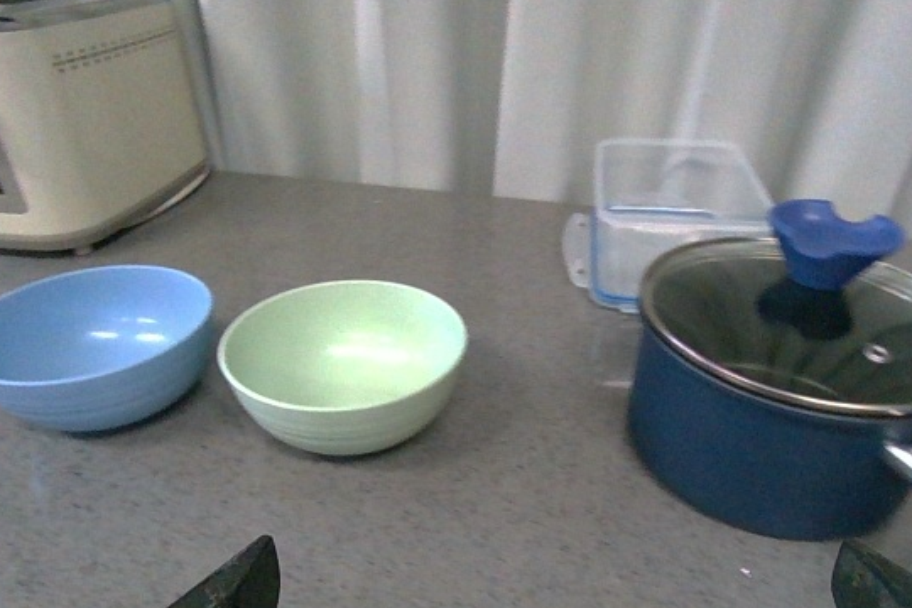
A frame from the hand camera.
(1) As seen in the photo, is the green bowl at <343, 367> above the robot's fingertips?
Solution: Yes.
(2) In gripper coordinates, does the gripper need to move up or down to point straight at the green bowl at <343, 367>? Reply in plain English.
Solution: In the gripper's frame, the vertical direction toward the green bowl at <343, 367> is down.
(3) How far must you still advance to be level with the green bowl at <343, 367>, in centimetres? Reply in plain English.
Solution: Along where the gripper points, the separation between its tips and the green bowl at <343, 367> is 30.6 centimetres.
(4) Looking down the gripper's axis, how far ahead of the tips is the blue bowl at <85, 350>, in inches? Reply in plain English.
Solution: The remaining forward travel before the fingers are even with the blue bowl at <85, 350> is 12.1 inches.
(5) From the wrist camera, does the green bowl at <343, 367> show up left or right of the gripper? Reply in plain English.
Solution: From the hand's current position, the green bowl at <343, 367> is to the left.
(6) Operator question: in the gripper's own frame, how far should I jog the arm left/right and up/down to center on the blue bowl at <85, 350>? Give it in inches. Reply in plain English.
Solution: The sideways and vertical offset from the gripper's axis to the blue bowl at <85, 350> is 10.5 inches left and 4.4 inches down.
